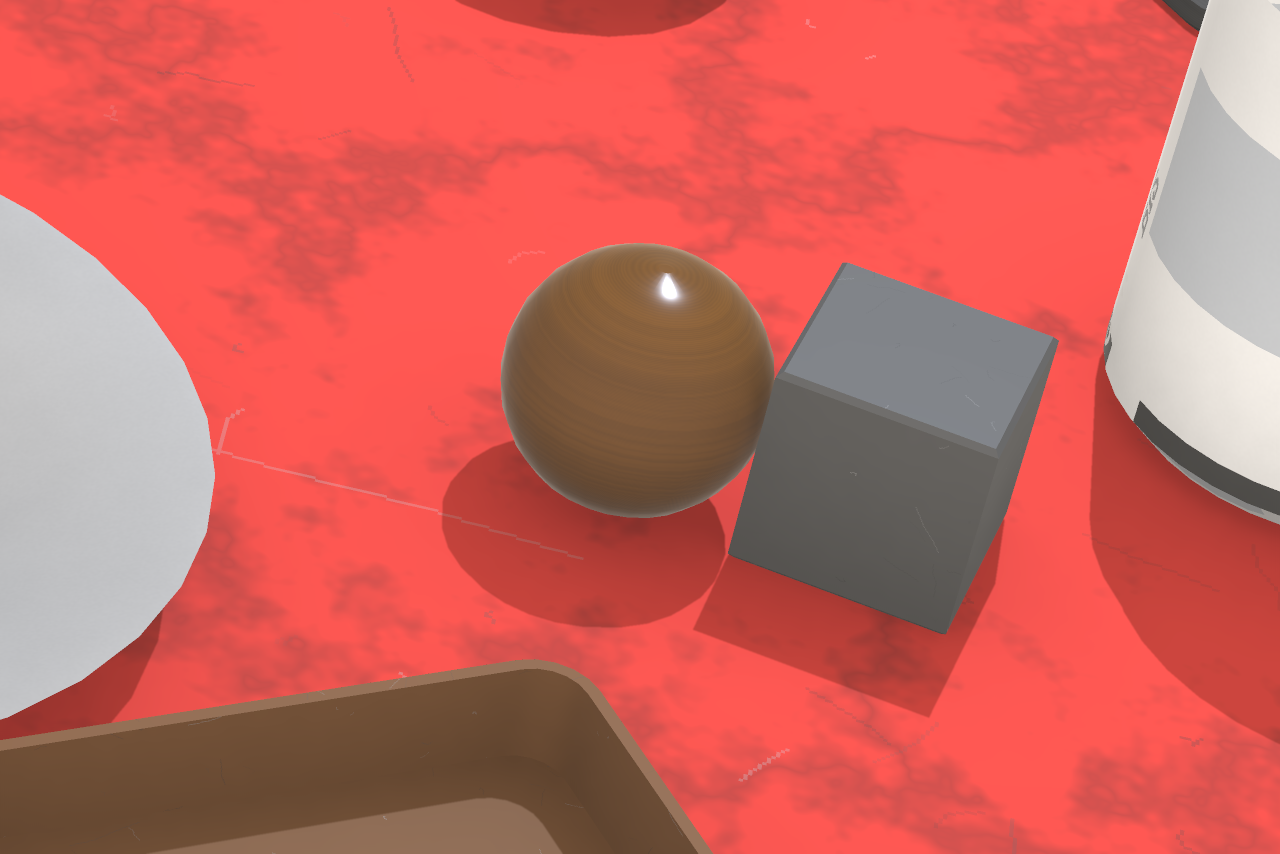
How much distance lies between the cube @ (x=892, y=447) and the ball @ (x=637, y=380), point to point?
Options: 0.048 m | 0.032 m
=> 0.048 m
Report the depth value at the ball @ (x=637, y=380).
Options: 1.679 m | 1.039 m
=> 1.039 m
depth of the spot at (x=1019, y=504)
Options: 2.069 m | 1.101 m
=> 1.101 m
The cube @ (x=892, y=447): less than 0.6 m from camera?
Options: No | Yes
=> No
